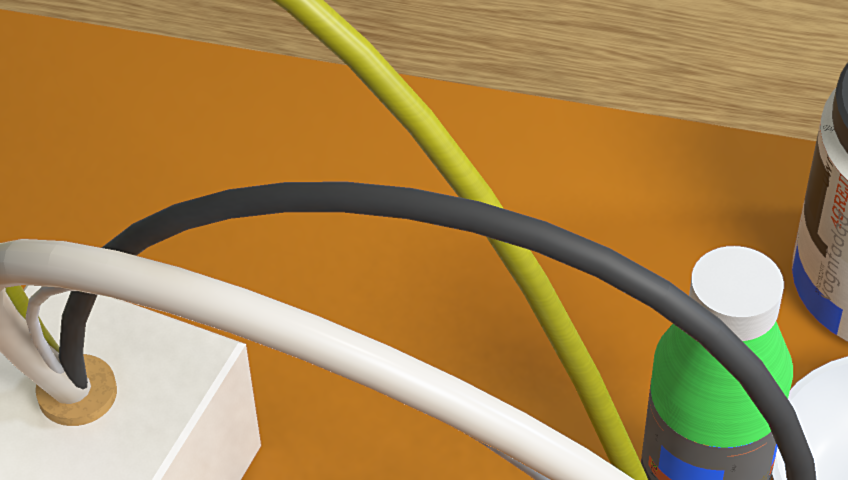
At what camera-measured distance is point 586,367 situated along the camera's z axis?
0.588 meters

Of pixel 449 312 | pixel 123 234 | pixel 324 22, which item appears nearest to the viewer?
pixel 324 22

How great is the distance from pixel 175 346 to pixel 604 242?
0.707 feet

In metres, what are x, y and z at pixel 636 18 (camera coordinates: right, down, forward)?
(0.203, -0.212, 1.822)

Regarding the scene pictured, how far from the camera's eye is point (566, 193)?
0.857 m

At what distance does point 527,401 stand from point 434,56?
3.407 ft

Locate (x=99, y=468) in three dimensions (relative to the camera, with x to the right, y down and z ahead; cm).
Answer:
(-11.6, 8.2, 68.1)

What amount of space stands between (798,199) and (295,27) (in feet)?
3.380

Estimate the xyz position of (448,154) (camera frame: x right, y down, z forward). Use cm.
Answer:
(0.7, -2.4, 54.6)

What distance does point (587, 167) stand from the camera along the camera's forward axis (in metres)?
0.867

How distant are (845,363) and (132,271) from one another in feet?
1.085

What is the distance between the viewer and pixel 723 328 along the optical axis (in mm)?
519

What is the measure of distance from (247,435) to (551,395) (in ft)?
0.419

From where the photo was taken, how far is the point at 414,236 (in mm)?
843

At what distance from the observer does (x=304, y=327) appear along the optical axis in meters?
0.545

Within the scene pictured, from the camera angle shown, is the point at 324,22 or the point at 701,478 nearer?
the point at 324,22

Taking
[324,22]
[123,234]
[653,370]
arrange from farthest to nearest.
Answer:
[653,370]
[123,234]
[324,22]

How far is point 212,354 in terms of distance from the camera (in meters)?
0.713

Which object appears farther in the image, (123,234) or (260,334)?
(123,234)

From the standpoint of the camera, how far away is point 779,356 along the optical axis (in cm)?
64.6

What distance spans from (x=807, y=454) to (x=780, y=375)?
10.3 cm

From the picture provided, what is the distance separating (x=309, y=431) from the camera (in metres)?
0.777

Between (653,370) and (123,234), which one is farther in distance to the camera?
(653,370)
